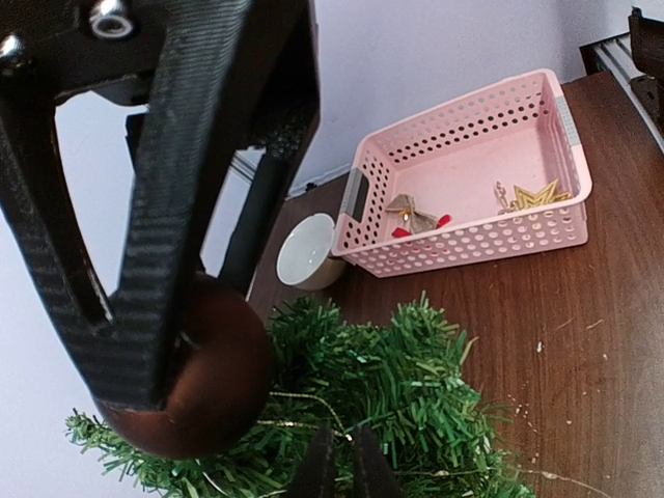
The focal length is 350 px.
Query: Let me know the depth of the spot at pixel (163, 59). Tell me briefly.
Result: Its depth is about 3.4 centimeters.
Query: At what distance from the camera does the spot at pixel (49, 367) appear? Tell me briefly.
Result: 39.1 centimeters, roughly.
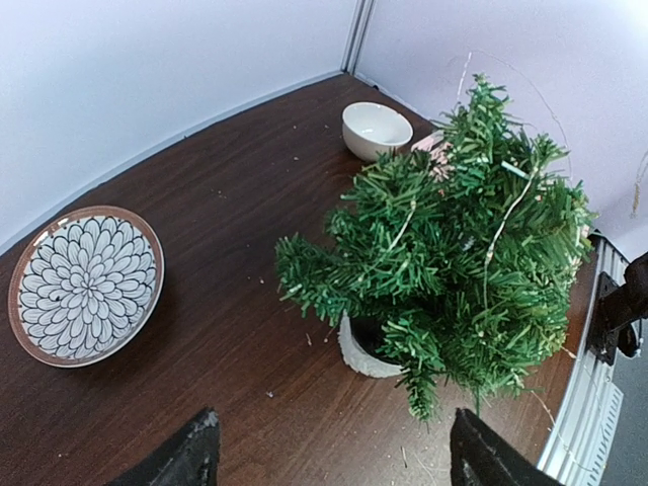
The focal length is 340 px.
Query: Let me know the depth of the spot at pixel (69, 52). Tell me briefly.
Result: Its depth is about 28.5 centimeters.
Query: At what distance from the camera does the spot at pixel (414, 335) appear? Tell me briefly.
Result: 18.6 centimeters, roughly.
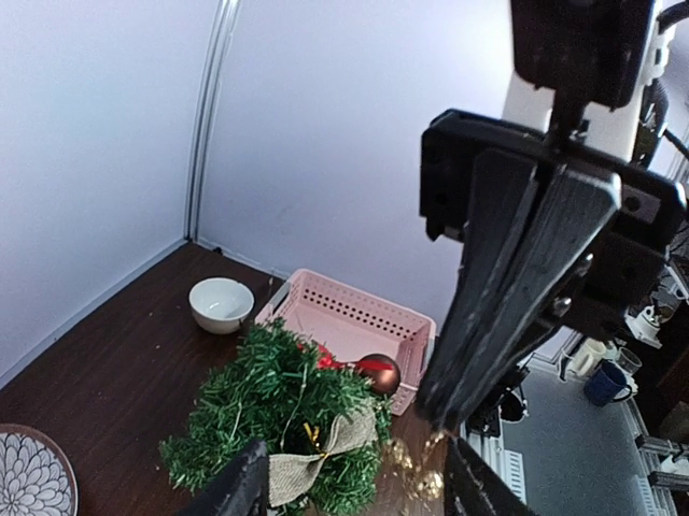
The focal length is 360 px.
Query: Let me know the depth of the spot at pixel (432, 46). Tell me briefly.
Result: Its depth is about 59.4 centimeters.
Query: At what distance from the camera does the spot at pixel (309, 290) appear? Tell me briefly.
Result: 74.6 centimeters, roughly.
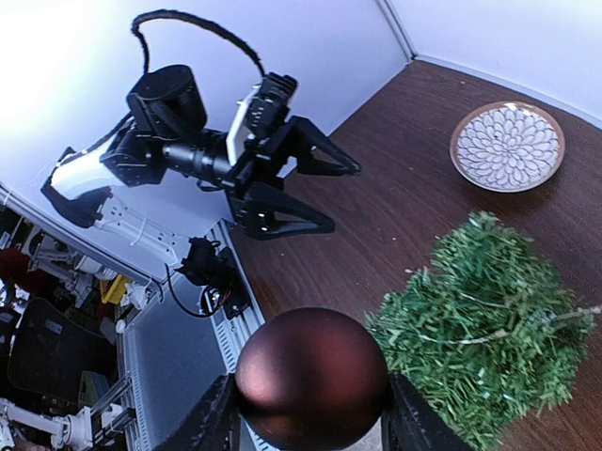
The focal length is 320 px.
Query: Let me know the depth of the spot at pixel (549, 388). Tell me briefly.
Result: Its depth is about 15.6 centimeters.
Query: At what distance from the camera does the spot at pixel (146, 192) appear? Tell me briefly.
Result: 74.4 centimeters, roughly.
